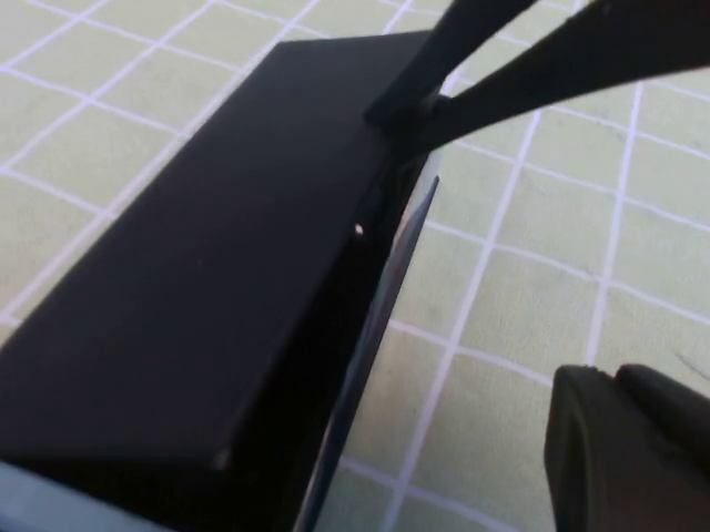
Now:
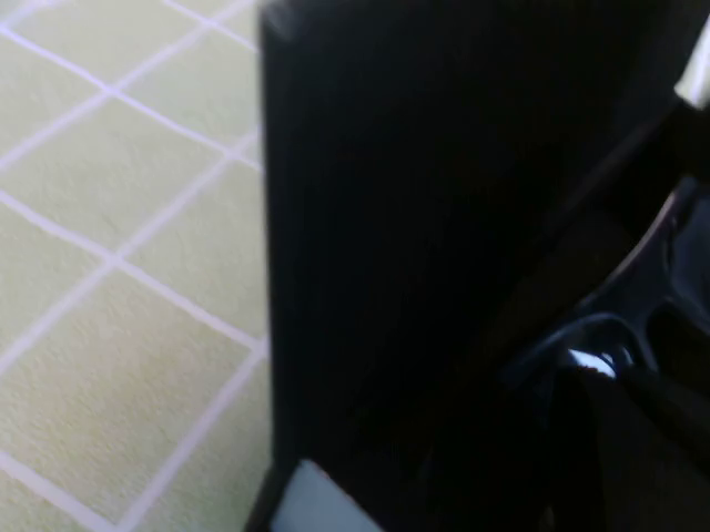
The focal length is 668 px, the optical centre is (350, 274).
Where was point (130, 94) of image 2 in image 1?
out of view
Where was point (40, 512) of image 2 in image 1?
out of view
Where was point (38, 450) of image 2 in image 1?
out of view
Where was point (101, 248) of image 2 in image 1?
out of view
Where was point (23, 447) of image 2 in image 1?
out of view
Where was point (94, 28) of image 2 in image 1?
out of view
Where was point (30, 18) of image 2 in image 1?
out of view
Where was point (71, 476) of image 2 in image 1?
out of view
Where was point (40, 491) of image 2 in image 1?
out of view
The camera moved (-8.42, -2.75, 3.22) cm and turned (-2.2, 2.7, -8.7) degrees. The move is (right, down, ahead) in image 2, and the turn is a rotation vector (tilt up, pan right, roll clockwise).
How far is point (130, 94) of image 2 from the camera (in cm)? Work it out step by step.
In image 1: out of view, so can't triangulate
Depth by eye ≈ 18.6 cm
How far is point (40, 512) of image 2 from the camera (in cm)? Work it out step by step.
In image 1: out of view, so can't triangulate
Depth by eye ≈ 11.7 cm
